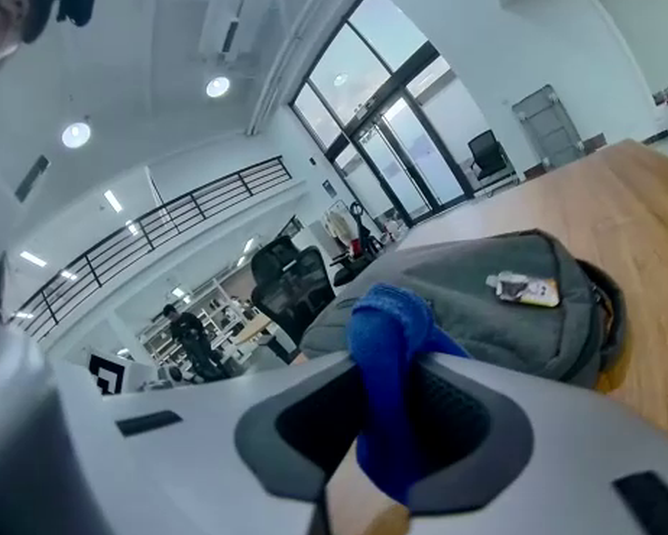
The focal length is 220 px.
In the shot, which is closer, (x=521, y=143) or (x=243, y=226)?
(x=521, y=143)

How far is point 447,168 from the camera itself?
11.537 feet

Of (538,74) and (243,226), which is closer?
(538,74)

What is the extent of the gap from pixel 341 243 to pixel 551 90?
5.649 metres

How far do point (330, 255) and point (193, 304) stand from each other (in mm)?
3991

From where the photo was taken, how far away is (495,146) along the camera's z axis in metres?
2.480

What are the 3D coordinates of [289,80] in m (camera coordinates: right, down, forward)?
(-1.276, -4.424, 4.257)

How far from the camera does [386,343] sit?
0.096 m

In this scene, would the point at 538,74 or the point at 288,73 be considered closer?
the point at 538,74

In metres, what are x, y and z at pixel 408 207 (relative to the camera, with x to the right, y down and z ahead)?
(1.685, -1.377, 4.678)

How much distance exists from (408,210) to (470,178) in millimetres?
1651

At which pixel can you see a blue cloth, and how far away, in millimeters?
(391, 359), 96 millimeters

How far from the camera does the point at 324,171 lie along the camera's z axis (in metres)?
5.351

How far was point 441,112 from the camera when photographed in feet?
9.746

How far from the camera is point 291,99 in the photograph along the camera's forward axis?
5027 mm

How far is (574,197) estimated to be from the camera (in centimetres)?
30.5

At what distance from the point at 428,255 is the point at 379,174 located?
492.6 cm

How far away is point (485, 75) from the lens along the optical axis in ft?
6.407
